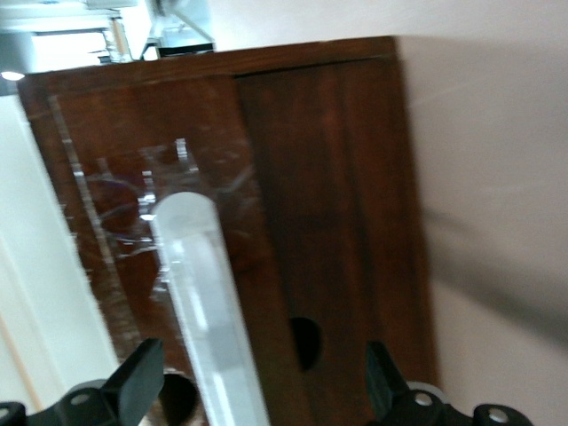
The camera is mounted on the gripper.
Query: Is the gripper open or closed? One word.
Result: Open
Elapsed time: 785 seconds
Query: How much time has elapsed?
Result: The elapsed time is 785 seconds.
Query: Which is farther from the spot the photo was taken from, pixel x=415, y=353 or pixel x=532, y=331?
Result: pixel x=415, y=353
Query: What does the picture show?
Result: A tilted, blurry view of a dark brown wooden cabinet with a white bar and clear tape on its front, with two black gripper fingers at the bottom.
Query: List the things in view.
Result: Wooden cabinet, white bar, clear tape, gripper fingers, pale wall
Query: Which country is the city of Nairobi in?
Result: Nairobi is in Kenya.
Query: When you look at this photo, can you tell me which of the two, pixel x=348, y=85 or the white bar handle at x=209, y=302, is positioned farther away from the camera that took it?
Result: pixel x=348, y=85
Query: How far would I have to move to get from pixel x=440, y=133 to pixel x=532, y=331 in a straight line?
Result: 0.125 m
